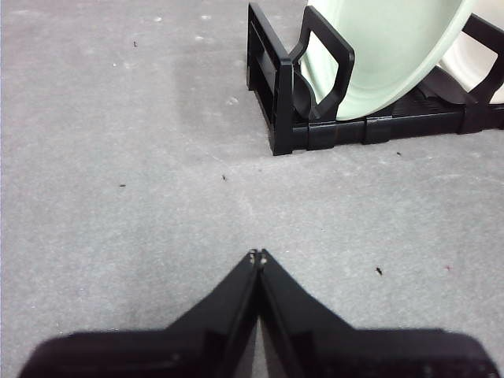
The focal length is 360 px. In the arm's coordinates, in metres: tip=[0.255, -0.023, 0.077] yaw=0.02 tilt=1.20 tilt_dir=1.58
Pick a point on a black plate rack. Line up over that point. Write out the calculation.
Black plate rack: at (438, 106)
Going straight down, the gripper lands at: (253, 350)
Error right in the picture ≈ 0.167 m
Error up in the picture ≈ 0.217 m
Picture right, in the arm's axes = (cos(yaw), sin(yaw)) = (cos(0.02), sin(0.02)) = (1.000, 0.020)
Picture up, in the arm's axes = (-sin(yaw), cos(yaw)) = (-0.020, 1.000)
Move = error right × picture right + error up × picture up = 0.167 × (1.000, 0.020) + 0.217 × (-0.020, 1.000) = (0.163, 0.220) m
New position = tip + move = (0.255, -0.023) + (0.163, 0.220) = (0.418, 0.197) m
Distance to move = √(0.163² + 0.220²) = 0.274 m
Lined up before the move (within 0.02 m)? 0.274 ≥ 0.02, so no
